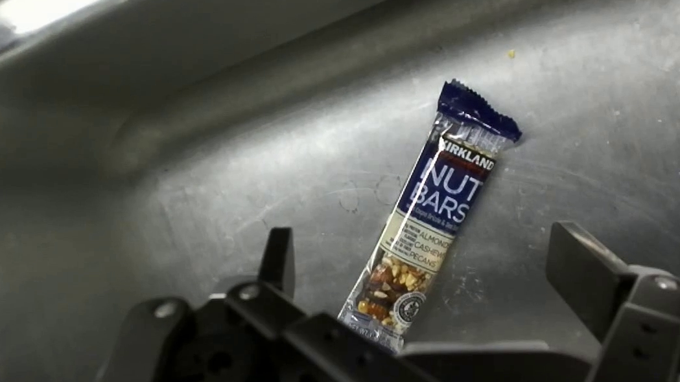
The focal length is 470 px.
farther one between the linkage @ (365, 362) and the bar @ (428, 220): The bar
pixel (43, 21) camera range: 17 cm
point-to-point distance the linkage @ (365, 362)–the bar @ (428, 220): 17 cm
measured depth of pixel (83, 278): 24 cm
